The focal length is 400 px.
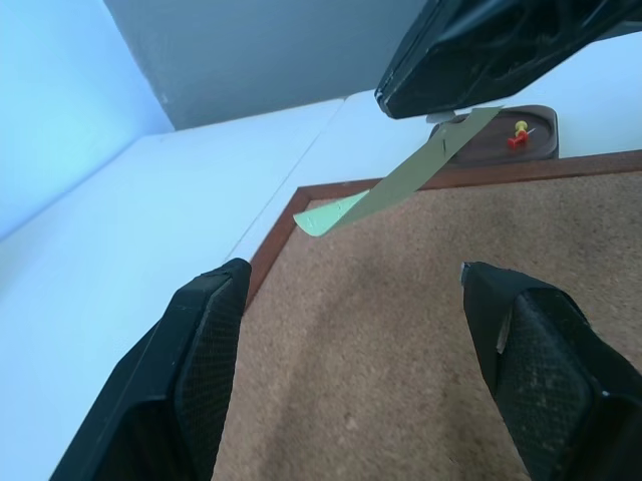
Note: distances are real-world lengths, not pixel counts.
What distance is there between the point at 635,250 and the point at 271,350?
169 millimetres

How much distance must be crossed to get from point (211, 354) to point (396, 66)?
0.080 metres

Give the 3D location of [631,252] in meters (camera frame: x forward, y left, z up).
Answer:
(0.167, -0.134, -0.003)

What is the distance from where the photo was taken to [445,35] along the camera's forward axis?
0.271 ft

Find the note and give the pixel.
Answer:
(400, 190)

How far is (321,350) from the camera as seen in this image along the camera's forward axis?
18.1cm

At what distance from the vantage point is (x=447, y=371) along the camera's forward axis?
15.2 cm

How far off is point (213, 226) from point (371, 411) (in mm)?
236

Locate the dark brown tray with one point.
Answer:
(542, 139)

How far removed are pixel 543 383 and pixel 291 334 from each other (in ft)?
0.463

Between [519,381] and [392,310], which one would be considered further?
[392,310]

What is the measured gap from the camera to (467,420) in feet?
0.445

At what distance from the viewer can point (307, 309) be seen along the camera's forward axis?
20.5cm

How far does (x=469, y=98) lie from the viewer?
93 millimetres

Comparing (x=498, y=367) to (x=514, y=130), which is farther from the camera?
(x=514, y=130)

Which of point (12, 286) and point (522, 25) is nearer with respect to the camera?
point (522, 25)

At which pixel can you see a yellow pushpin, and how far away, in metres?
(522,127), 0.279 metres

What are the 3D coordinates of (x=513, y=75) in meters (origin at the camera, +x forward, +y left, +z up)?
(0.088, -0.044, 0.038)

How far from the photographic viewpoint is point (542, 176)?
0.224 metres

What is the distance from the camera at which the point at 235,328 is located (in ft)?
0.301
